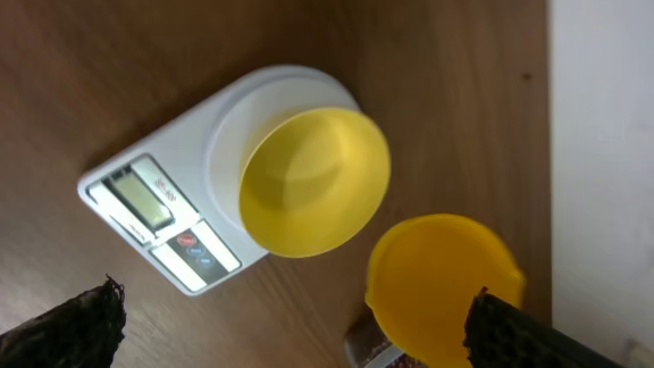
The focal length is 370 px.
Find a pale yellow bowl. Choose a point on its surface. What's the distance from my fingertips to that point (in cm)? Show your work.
Where the fingertips would meet: pixel (298, 310), depth ≈ 9.5 cm
Pale yellow bowl: pixel (315, 180), depth ≈ 31.4 cm
Ahead = object depth − fingertip depth = 31.4 − 9.5 = 21.9 cm
Right of the fingertips ≈ 1.2 cm
Down from the fingertips ≈ -3.4 cm
Distance = √(ahead² + right² + down²) = √(21.9² + 1.2² + (-3.4)²) = 22.2 cm
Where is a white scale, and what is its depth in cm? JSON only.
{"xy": [160, 191], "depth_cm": 28.7}
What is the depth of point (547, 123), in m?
0.480
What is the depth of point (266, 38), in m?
0.290
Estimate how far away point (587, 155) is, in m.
0.463
